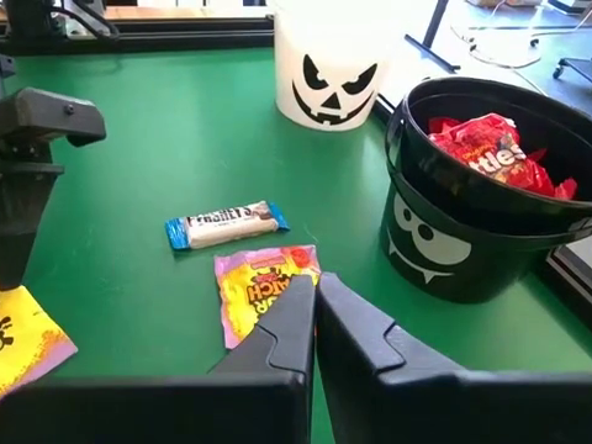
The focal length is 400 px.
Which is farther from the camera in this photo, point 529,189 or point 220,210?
point 220,210

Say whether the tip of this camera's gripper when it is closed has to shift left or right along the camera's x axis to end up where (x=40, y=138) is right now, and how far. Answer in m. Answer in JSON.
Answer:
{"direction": "left", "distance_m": 0.143}

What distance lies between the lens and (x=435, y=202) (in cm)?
25.3

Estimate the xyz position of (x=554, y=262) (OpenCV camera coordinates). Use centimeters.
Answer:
(20.7, 3.2, 32.7)

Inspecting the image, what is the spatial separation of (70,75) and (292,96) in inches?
10.41

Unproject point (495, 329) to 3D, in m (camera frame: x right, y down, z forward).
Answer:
(0.141, 0.077, 0.289)

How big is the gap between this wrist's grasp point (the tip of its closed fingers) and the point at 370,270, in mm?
209

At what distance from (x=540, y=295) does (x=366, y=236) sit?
14.2 centimetres

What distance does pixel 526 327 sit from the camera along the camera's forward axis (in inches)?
11.62

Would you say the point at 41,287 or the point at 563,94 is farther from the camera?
the point at 563,94

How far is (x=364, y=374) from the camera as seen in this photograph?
6.3 centimetres

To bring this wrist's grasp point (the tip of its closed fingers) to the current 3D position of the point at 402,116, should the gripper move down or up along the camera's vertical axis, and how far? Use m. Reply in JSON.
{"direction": "up", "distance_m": 0.088}

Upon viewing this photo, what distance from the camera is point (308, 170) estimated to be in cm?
39.1

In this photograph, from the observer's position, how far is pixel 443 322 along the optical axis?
11.30 inches

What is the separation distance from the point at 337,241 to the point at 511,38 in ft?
13.189

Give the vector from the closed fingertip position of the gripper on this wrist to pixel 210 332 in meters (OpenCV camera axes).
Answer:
(-0.061, 0.052, 0.142)

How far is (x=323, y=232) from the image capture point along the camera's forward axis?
333 millimetres

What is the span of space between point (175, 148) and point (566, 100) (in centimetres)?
313.4

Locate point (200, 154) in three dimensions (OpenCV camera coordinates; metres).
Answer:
(-0.093, -0.065, 0.383)

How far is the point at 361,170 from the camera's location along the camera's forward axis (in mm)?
404

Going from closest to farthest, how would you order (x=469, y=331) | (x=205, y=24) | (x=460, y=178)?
(x=460, y=178) < (x=469, y=331) < (x=205, y=24)

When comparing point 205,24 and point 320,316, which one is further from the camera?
point 205,24

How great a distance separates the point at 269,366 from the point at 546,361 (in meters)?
0.288

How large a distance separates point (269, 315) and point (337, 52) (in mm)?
354

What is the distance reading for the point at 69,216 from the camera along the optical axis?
302 mm

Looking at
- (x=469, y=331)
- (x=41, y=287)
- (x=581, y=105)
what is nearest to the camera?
(x=41, y=287)

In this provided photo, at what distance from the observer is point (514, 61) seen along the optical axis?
10.294 feet
